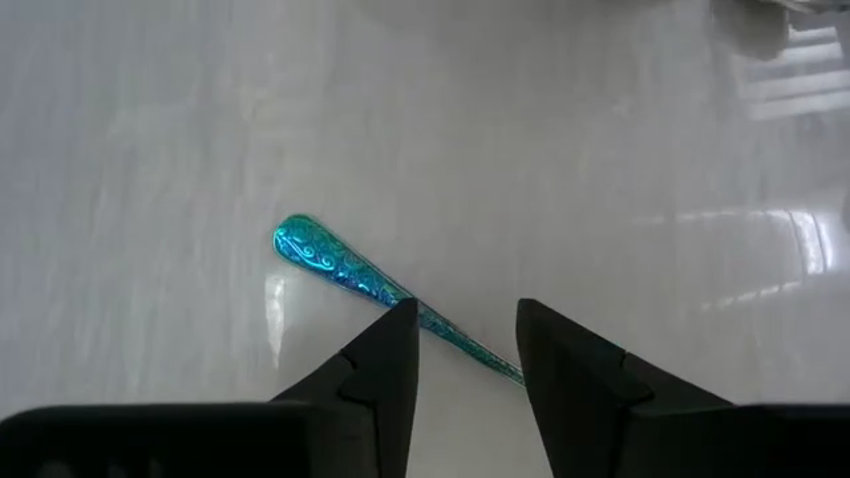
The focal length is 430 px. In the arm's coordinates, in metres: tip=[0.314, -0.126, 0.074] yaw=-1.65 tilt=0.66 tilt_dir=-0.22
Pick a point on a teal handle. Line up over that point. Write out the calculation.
Teal handle: at (332, 259)
Going straight down, the gripper lands at: (437, 339)
Gap right in the image ≈ -0.043 m
Gap up in the image ≈ 0.031 m
Image right, in the arm's axes = (cos(yaw), sin(yaw)) = (cos(-1.65), sin(-1.65)) = (-0.079, -0.997)
Image up, in the arm's axes = (-sin(yaw), cos(yaw)) = (0.997, -0.079)
Move = gap right * image right + gap up * image up = -0.043 * (-0.079, -0.997) + 0.031 * (0.997, -0.079) = (0.034, 0.040) m
Target = tip + move = (0.314, -0.126) + (0.034, 0.040) = (0.348, -0.086) m
Length of the move = sqrt(0.034^2 + 0.040^2) = 0.052 m
Already lined up (within 0.02 m)? 0.052 >= 0.02, so no
